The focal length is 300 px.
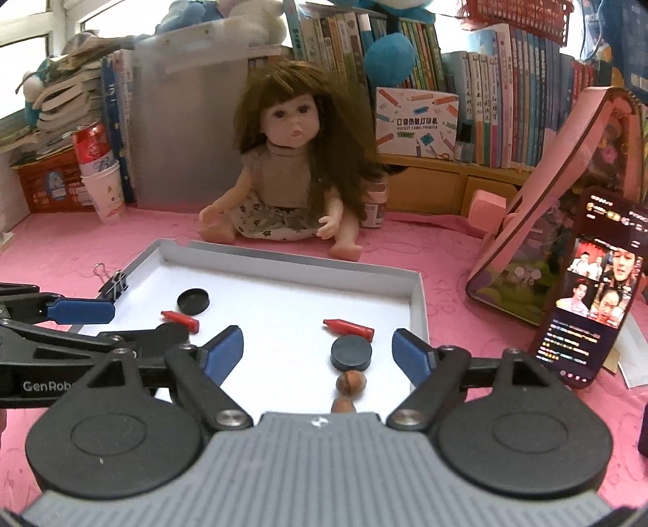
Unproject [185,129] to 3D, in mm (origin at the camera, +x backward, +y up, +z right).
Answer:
(-425, 208, -218)

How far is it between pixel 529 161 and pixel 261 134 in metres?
0.419

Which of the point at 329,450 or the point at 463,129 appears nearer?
the point at 329,450

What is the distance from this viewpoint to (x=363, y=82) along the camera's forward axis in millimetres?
380

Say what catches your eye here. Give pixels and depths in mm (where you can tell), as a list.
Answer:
- shallow white box (284, 260): 307 mm
- black binder clip (114, 284): 257 mm
- black puck (351, 354): 231 mm
- red crayon (180, 318): 253 mm
- lit phone (587, 292)

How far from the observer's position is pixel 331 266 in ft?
0.974

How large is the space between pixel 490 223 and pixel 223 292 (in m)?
0.288

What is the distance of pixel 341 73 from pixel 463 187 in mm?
245

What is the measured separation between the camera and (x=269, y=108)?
30.0 centimetres

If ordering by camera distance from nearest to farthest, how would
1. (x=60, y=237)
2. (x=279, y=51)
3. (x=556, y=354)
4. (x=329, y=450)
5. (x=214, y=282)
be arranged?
(x=329, y=450)
(x=556, y=354)
(x=214, y=282)
(x=279, y=51)
(x=60, y=237)

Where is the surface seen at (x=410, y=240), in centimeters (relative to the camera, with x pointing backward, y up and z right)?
(-39.0, 2.4, 12.1)

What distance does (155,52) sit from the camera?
14.22 inches

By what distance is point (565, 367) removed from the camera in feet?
0.612

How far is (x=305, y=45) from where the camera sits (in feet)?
1.226

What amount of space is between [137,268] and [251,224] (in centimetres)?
16.3

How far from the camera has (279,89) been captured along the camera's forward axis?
28.3cm

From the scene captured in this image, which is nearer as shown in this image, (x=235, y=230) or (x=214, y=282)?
(x=214, y=282)

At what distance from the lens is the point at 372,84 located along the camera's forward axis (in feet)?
1.213
